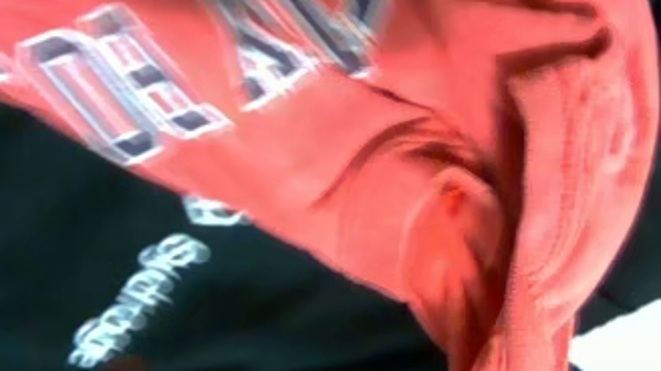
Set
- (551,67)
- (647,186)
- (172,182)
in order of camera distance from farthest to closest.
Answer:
(172,182), (647,186), (551,67)

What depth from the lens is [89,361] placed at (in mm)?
234

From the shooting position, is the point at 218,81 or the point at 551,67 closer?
the point at 551,67

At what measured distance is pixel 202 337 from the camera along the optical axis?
22.8 cm

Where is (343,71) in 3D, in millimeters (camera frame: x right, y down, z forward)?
(4, -32, 185)

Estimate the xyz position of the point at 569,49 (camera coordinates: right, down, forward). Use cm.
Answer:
(6.6, -3.7, 17.1)

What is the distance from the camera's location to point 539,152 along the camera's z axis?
17.0cm

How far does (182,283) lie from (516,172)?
0.12 meters

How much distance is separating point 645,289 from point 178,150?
0.502ft

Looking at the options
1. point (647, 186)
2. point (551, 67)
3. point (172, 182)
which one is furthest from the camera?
point (172, 182)

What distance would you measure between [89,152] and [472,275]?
127mm

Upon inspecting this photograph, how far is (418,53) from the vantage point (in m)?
0.18

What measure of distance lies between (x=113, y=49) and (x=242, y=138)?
44mm

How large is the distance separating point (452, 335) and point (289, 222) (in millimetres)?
62

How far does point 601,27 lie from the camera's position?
169mm

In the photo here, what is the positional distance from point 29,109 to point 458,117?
13.2cm

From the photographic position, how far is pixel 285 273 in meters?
0.22

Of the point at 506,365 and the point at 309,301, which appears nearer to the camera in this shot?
the point at 506,365

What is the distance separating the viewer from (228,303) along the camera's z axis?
8.83 inches

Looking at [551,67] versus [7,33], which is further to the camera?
[7,33]

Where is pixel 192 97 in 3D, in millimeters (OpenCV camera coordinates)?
(-39, -25, 196)

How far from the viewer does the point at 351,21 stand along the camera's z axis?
18.3 centimetres

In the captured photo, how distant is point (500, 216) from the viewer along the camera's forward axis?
0.19 metres
